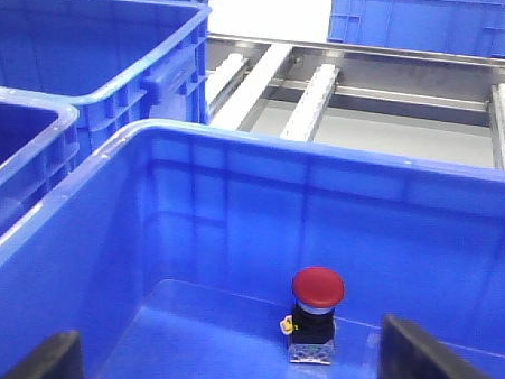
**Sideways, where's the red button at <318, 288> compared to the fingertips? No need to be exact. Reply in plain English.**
I need to move sideways to line up with the red button at <318, 288>, and the move is 3 in right.

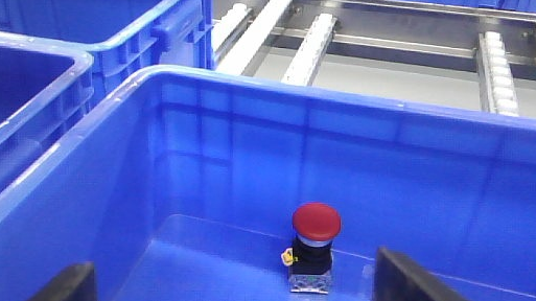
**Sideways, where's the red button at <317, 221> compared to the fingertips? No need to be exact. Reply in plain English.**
I need to move sideways to line up with the red button at <317, 221>, and the move is 3 in right.

